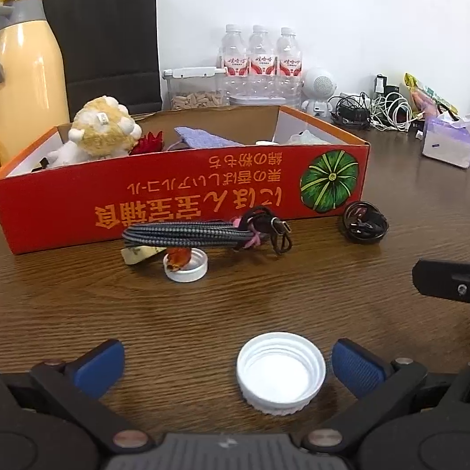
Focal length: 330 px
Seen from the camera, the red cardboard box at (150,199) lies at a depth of 0.252 m.
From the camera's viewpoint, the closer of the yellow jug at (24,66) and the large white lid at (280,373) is the large white lid.
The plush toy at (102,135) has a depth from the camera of 0.278 m.
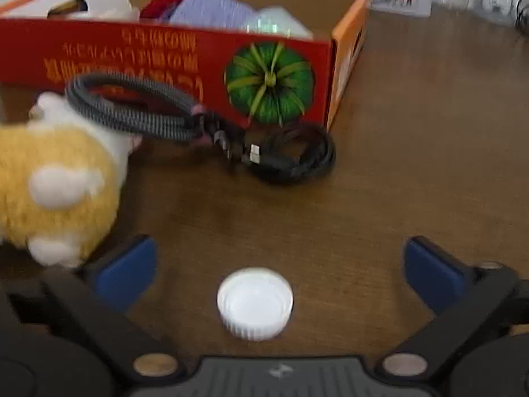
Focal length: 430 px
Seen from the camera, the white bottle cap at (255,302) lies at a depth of 0.162 m.
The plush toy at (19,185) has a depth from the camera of 0.147 m.
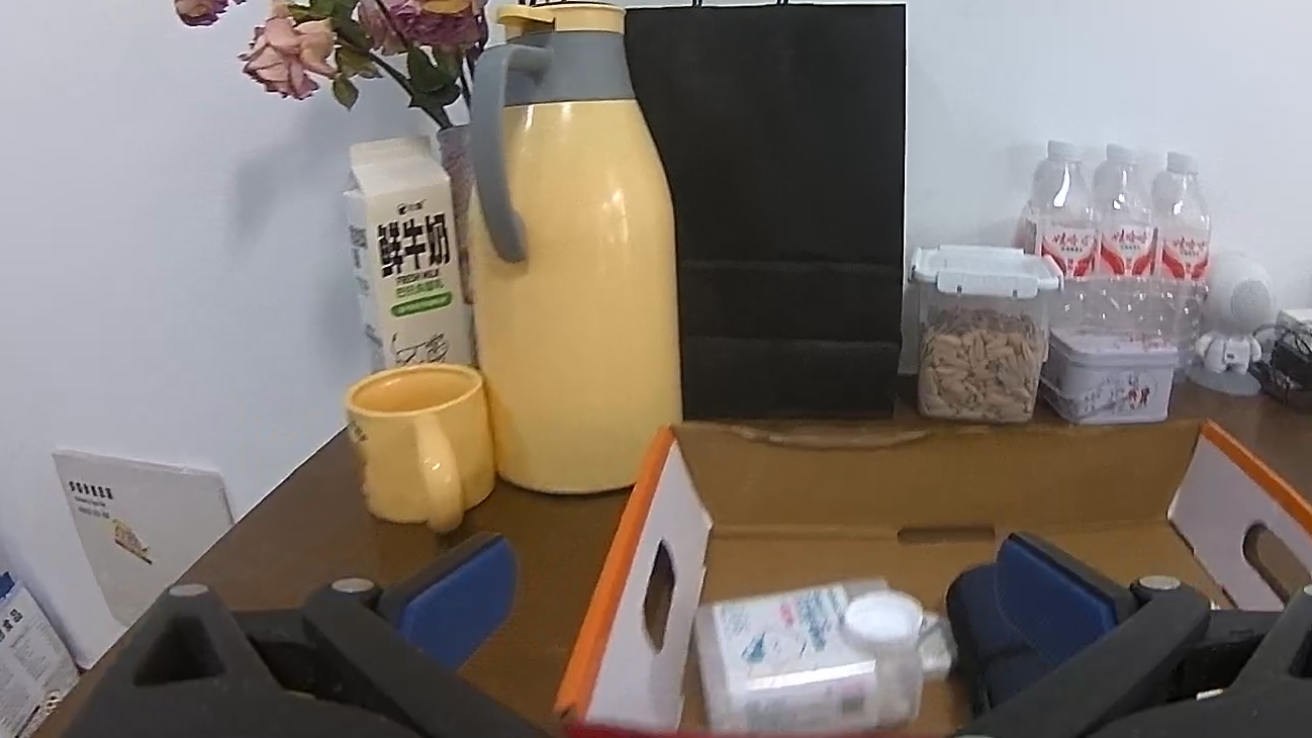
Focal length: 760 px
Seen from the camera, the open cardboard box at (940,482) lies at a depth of 0.421 m.
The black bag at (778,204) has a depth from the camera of 0.573 m.
